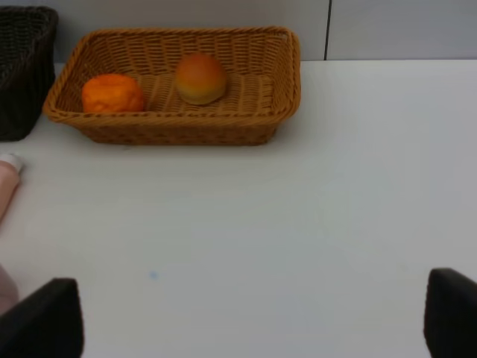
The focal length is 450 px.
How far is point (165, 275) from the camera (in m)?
0.428
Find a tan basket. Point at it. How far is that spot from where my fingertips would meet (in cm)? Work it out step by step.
Where the fingertips would meet: at (254, 298), depth ≈ 12.0 cm
Tan basket: at (258, 57), depth ≈ 61.9 cm
Forward = object depth - fingertip depth = 61.9 - 12.0 = 49.9 cm
Right of the fingertips ≈ 2.5 cm
Down from the fingertips ≈ -20.2 cm
Straight-line distance = √(forward² + right² + down²) = √(49.9² + 2.5² + (-20.2)²) = 53.9 cm
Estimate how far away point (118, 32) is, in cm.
61.0
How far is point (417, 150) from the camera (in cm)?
52.0
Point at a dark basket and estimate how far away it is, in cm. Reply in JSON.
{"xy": [27, 27], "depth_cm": 61.6}
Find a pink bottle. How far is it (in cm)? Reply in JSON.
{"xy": [10, 163], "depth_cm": 50.8}
